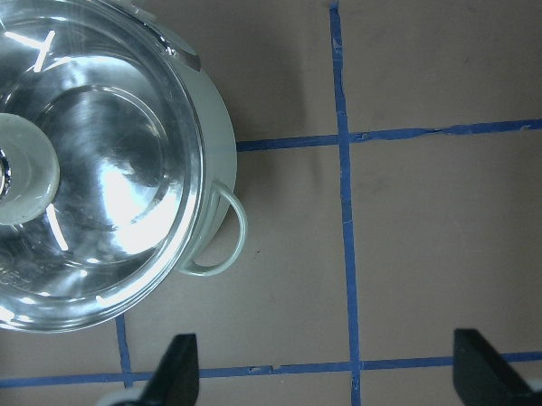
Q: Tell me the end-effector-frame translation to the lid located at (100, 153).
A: left 7.3 inches, up 2.8 inches, forward 8.8 inches
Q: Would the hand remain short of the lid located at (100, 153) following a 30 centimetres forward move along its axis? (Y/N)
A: N
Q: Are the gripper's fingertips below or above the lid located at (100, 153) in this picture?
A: below
